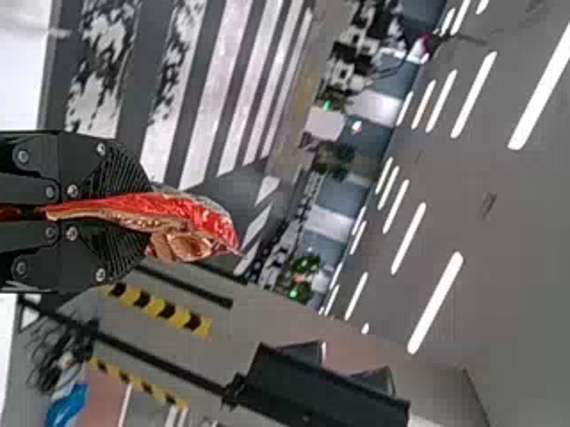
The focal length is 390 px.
Operator: How far is the spot at column 439, row 162 from the spot at column 430, row 340 (meters)?
Robot: ~3.41 m
Operator: Roughly how far is the spot at column 569, row 125 from the spot at column 481, row 258 in the actual scene (meters)?
Robot: Somewhere around 1.27 m.
Operator: Tell me the distance from the viewpoint to the spot at column 569, row 125. Measure in meters.
Robot: 2.96 m from the camera.
Operator: Going by depth from the camera, is the spot at column 428, row 303 the nearer one relative to the spot at column 481, row 258?
Robot: Nope.
